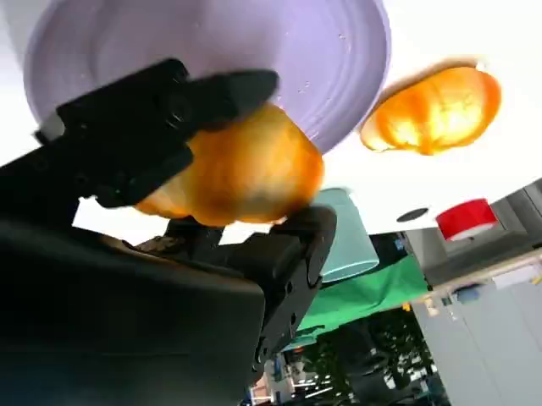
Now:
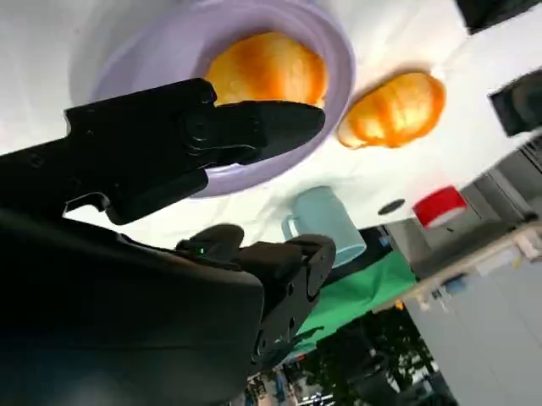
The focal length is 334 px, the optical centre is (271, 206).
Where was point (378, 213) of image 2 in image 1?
[397, 220]
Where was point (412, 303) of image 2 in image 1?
[419, 306]
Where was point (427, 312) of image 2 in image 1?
[434, 317]
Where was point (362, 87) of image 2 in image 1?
[395, 81]
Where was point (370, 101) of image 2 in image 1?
[405, 98]
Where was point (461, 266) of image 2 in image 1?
[477, 277]
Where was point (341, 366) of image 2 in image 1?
[339, 361]
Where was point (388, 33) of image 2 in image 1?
[440, 12]
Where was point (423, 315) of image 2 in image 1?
[430, 319]
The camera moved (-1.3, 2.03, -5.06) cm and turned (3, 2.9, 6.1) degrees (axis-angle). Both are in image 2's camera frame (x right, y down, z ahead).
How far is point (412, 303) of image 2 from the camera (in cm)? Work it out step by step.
In image 1: (419, 306)
Lens distortion: small
Without the rotation = (419, 306) rotated by (-3, -2.9, -6.1) degrees = (412, 307)
Shift in y = 307 − 303 = 4 px, too small to triangulate
Depth ≈ 263.8 cm
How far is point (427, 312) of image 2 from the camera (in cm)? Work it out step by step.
In image 1: (434, 317)
Lens distortion: small
Without the rotation = (434, 317) rotated by (-3, -2.9, -6.1) degrees = (428, 317)
Shift in y = 317 − 312 = 5 px, too small to triangulate
Depth ≈ 251.6 cm
